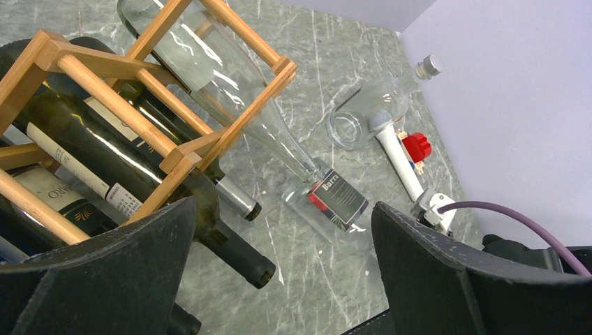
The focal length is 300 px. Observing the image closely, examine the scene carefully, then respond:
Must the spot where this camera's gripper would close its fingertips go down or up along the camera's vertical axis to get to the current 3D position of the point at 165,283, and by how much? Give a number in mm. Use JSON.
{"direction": "down", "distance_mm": 26}

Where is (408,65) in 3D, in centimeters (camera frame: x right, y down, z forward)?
(34.4, -31.4, 90.8)

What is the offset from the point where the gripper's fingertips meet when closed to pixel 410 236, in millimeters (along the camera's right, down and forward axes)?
(44, 5, -51)

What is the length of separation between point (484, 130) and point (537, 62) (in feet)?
0.62

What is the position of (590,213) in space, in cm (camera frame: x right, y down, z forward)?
(63.3, 9.3, 63.8)

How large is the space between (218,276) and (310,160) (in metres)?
0.21

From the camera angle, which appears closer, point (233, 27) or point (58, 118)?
point (58, 118)

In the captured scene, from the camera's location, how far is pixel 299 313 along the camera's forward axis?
18.40 inches

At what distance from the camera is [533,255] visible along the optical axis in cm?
29.6

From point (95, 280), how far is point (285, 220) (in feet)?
1.45

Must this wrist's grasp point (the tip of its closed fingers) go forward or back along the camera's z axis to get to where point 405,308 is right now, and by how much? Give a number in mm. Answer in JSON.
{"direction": "back", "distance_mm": 46}

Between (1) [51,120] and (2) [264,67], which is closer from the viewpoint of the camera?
(1) [51,120]

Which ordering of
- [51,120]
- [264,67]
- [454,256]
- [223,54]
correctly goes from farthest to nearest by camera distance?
[264,67], [223,54], [51,120], [454,256]

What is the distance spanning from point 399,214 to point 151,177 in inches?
8.03

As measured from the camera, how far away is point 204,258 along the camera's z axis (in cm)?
42.6

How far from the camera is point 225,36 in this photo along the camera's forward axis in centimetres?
32.0

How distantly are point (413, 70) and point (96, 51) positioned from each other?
438 millimetres

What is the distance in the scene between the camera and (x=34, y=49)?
194mm

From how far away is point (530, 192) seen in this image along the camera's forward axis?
722 mm

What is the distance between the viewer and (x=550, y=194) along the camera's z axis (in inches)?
27.17

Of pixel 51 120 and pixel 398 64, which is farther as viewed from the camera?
pixel 398 64

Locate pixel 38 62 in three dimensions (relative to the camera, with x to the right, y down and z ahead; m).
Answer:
(-0.169, -0.070, 0.196)

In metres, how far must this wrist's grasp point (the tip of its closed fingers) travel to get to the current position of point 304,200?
0.40

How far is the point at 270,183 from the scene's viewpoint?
52.4cm

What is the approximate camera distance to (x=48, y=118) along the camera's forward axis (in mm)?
232

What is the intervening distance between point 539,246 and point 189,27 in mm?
873

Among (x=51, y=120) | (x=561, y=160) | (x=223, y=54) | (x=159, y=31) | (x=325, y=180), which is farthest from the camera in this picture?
(x=561, y=160)
